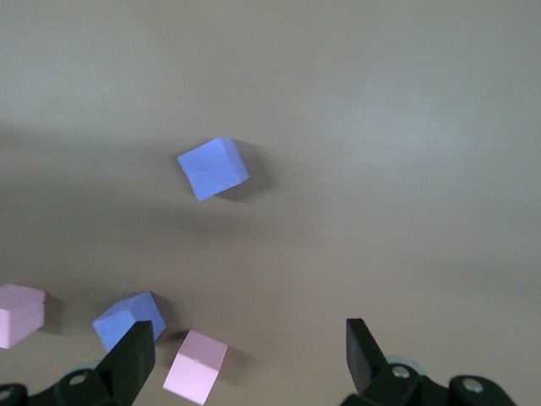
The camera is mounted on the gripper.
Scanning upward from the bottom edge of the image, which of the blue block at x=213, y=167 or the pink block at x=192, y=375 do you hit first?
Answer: the pink block
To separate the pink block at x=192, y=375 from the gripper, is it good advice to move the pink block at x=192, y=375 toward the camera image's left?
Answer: yes
